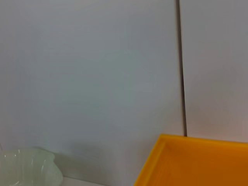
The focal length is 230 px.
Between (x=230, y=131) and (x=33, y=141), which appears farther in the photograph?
(x=33, y=141)

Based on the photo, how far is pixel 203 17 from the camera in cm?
25.5

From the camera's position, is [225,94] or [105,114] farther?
[105,114]

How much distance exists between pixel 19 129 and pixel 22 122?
0.025 m

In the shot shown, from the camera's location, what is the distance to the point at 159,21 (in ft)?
0.903

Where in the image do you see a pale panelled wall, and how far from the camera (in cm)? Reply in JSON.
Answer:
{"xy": [89, 77], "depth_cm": 35.2}

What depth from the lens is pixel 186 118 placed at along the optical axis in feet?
1.038

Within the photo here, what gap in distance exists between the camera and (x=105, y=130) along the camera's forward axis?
15.17 inches

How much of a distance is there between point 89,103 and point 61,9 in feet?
0.469

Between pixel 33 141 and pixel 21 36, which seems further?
pixel 33 141

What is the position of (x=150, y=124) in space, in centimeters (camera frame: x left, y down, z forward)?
(-3.5, 4.5, 34.3)

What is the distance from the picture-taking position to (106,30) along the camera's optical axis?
307 millimetres

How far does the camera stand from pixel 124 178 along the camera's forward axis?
0.415 m

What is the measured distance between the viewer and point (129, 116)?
0.352m

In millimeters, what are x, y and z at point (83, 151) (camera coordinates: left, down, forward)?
(78, 105, 428)

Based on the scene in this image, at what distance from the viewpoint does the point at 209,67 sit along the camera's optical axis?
0.275m

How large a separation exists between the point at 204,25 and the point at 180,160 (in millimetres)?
179

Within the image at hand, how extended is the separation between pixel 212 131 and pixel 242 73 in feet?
0.281
